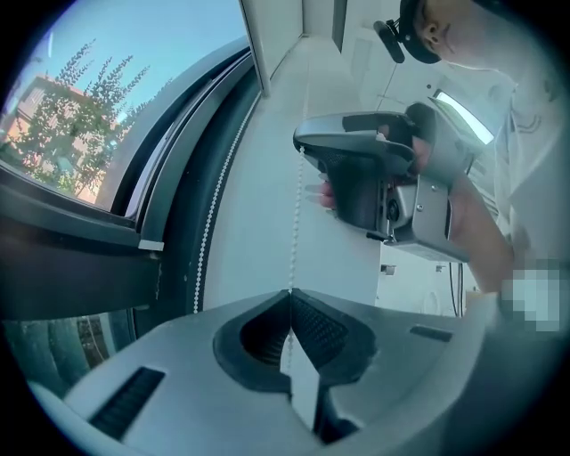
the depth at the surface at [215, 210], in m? 0.172 m from the camera.
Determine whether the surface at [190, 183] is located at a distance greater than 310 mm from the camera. Nope.
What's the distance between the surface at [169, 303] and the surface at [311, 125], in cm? Close to 25.8 cm.
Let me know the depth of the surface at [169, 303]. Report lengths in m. The depth is 0.127 m.
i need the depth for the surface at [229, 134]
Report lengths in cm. About 17.6 cm from the camera.
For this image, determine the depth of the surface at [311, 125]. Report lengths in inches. Its depth is about 4.0 in.
